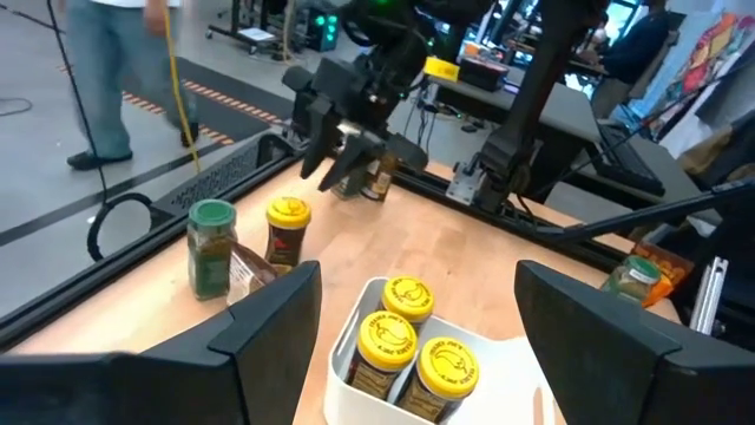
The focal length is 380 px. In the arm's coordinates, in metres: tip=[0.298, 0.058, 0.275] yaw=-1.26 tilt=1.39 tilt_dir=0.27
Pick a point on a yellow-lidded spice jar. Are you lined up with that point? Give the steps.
Yellow-lidded spice jar: at (386, 338)
Going straight down, the gripper lands: below the picture
Error right in the picture ~ 0.035 m
Error up in the picture ~ 0.126 m
Picture right, in the arm's axes = (cos(yaw), sin(yaw)) = (cos(-1.26), sin(-1.26)) = (0.306, -0.952)
Picture up, in the arm's axes = (-sin(yaw), cos(yaw)) = (0.952, 0.306)
Move = error right * picture right + error up * picture up = 0.035 * (0.306, -0.952) + 0.126 * (0.952, 0.306) = (0.131, 0.005) m
Target = tip + move = (0.298, 0.058) + (0.131, 0.005) = (0.429, 0.063) m
Length of the move = sqrt(0.131**2 + 0.005**2) = 0.131 m
Lined up (within 0.02 m)? 0.131 >= 0.02, so no
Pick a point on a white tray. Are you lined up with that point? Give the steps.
White tray: at (501, 403)
Going straight down, the gripper lands: below the picture
Error right in the picture ~ 0.194 m
Error up in the picture ~ 0.167 m
Picture right, in the arm's axes = (cos(yaw), sin(yaw)) = (cos(-1.26), sin(-1.26)) = (0.306, -0.952)
Picture up, in the arm's axes = (-sin(yaw), cos(yaw)) = (0.952, 0.306)
Move = error right * picture right + error up * picture up = 0.194 * (0.306, -0.952) + 0.167 * (0.952, 0.306) = (0.218, -0.134) m
Target = tip + move = (0.298, 0.058) + (0.218, -0.134) = (0.516, -0.076) m
Length of the move = sqrt(0.218**2 + (-0.134)**2) = 0.256 m
Lined up (within 0.02 m)? 0.256 >= 0.02, so no
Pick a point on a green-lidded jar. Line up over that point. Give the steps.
Green-lidded jar: at (210, 234)
Going straight down, the gripper lands: below the picture
Error right in the picture ~ -0.138 m
Error up in the picture ~ 0.227 m
Picture right, in the arm's axes = (cos(yaw), sin(yaw)) = (cos(-1.26), sin(-1.26)) = (0.306, -0.952)
Picture up, in the arm's axes = (-sin(yaw), cos(yaw)) = (0.952, 0.306)
Move = error right * picture right + error up * picture up = -0.138 * (0.306, -0.952) + 0.227 * (0.952, 0.306) = (0.174, 0.201) m
Target = tip + move = (0.298, 0.058) + (0.174, 0.201) = (0.472, 0.259) m
Length of the move = sqrt(0.174**2 + 0.201**2) = 0.266 m
Lined up before moving (within 0.02 m)? 0.266 >= 0.02, so no
